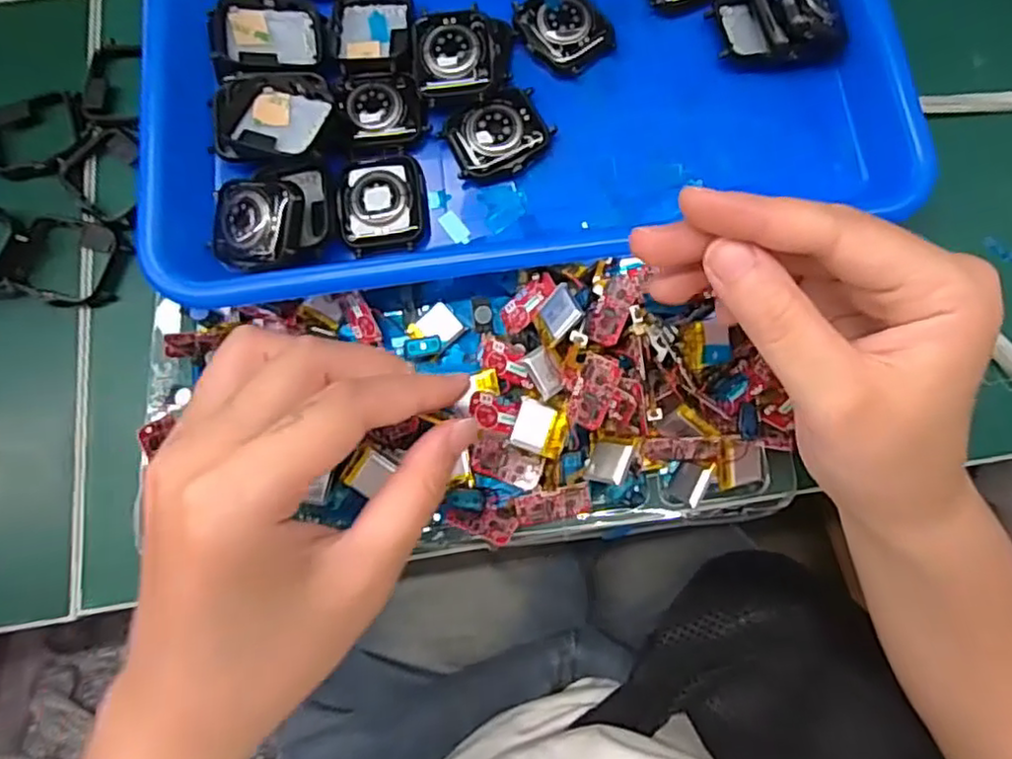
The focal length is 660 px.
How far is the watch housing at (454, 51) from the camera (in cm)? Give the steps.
Edge pixels: (460, 11), (460, 103)
Real span ≈ 4.1 cm
Span in the image = 103 − 11 = 92 px
Depth = focal length × real span ÷ span in the image = 660 × 4.1 ÷ 92 = 29.4 cm
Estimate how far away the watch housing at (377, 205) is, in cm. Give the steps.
Edge pixels: (382, 158), (382, 252)
Real span ≈ 4.0 cm
Span in the image = 252 − 158 = 94 px
Depth = focal length × real span ÷ span in the image = 660 × 4.0 ÷ 94 = 28.1 cm
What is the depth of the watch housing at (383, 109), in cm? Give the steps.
Edge pixels: (338, 113), (426, 113)
Real span ≈ 3.9 cm
Span in the image = 426 − 338 = 88 px
Depth = focal length × real span ÷ span in the image = 660 × 3.9 ÷ 88 = 29.2 cm
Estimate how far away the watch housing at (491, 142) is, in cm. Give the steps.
Edge pixels: (460, 174), (549, 127)
Real span ≈ 4.5 cm
Span in the image = √((549 − 460)² + (174 − 127)²) = 101 px
Depth = focal length × real span ÷ span in the image = 660 × 4.5 ÷ 101 = 29.4 cm
